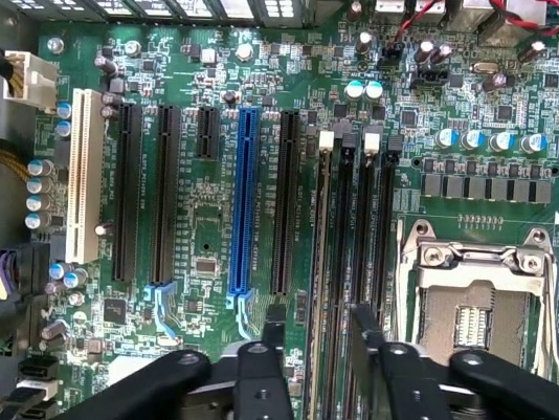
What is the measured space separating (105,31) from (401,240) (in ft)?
0.61

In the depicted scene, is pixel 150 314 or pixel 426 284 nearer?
pixel 426 284

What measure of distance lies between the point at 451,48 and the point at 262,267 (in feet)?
0.47

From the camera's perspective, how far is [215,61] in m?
0.21

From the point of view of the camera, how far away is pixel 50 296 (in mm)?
220

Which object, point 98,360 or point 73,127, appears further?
point 98,360

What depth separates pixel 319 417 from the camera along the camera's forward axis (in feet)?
0.69

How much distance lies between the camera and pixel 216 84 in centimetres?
20.8

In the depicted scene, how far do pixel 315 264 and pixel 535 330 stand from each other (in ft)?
0.37

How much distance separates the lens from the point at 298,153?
204mm

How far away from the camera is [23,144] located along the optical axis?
214mm

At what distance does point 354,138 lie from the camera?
186mm

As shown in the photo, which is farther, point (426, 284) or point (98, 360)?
point (98, 360)

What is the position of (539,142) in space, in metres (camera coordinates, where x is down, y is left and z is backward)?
(-0.031, -0.121, -0.188)

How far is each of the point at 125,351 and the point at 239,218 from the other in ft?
0.31

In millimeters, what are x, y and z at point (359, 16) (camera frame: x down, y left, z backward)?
(-93, -38, -194)

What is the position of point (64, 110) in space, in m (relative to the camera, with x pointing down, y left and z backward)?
(-0.050, 0.108, -0.207)

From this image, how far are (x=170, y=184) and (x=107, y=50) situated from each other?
0.08 meters

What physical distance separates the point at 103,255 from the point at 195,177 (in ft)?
0.21

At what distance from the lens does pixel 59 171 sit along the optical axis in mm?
215

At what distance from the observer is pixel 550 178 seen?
0.20m
